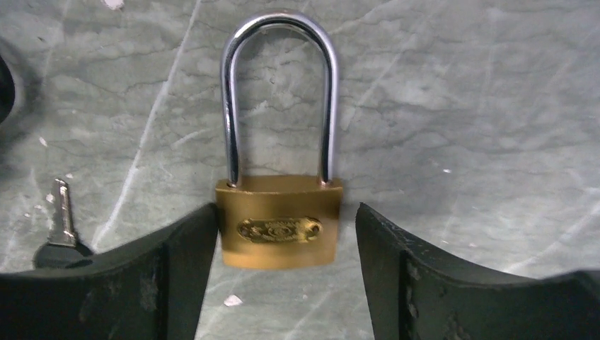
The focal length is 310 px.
From fingertips to the brass padlock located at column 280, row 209, what's the distance?
0.5 in.
How far across, left or right, is the key located at column 63, row 251 from the jaws?
4.4 in to the left.
I want to know how far the key located at column 63, row 251 is from the camera.
6.0 in.
